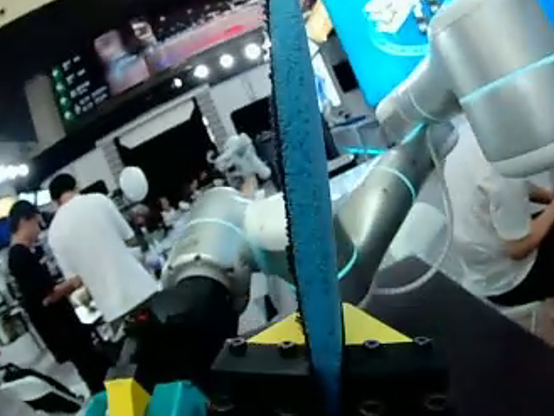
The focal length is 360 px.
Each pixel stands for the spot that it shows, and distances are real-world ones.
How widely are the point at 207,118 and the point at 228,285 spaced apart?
19.142 feet

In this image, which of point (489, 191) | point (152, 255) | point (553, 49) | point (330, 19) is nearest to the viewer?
point (553, 49)

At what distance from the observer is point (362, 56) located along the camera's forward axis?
1389mm

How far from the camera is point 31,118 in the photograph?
522.0cm

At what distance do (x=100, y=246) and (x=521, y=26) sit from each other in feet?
6.07

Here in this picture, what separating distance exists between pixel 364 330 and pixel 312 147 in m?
0.06

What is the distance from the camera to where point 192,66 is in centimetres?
568.5

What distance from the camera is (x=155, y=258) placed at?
2467 millimetres

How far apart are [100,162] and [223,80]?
261.4cm

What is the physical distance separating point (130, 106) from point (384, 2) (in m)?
5.38

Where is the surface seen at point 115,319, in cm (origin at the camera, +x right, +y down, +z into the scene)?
(-86.3, 59.3, 168.3)

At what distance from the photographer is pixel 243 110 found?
19.551ft

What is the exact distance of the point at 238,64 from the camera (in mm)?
5823

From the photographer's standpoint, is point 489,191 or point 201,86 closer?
point 489,191

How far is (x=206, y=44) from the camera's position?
18.229 ft

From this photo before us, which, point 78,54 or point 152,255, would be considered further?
point 78,54

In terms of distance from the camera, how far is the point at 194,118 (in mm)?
5859

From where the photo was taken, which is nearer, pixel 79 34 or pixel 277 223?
pixel 277 223

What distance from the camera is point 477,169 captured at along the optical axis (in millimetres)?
887

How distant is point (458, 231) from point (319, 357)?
1.09m

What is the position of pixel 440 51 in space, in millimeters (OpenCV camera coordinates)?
(148, -144, 281)

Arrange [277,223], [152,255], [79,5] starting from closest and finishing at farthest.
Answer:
[277,223]
[152,255]
[79,5]

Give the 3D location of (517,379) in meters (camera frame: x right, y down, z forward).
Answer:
(0.367, 0.294, 0.429)
